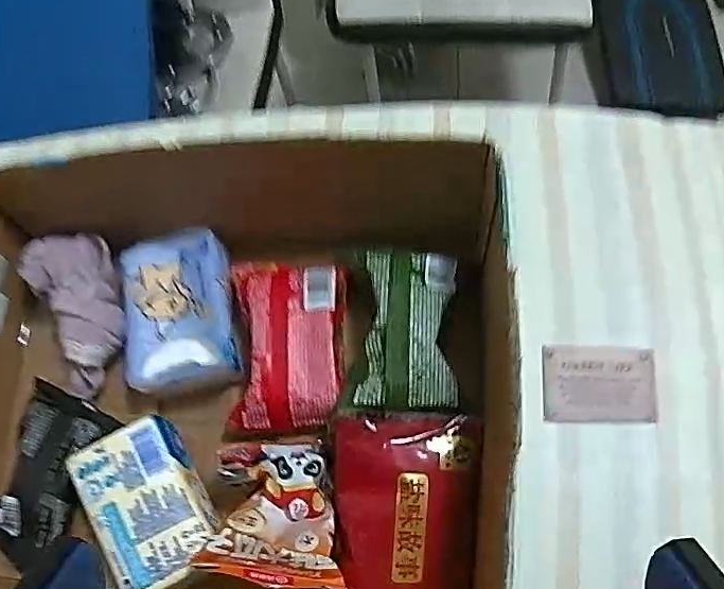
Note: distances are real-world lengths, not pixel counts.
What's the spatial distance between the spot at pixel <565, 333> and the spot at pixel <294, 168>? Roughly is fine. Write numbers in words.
Eight inches
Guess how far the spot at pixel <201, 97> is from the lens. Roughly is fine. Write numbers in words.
Thirty-six inches
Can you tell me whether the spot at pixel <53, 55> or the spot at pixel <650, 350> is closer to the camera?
The spot at pixel <650, 350>
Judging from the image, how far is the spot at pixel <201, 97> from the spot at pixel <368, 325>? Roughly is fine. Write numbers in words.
Twenty-six inches
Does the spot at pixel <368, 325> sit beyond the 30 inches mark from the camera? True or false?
False
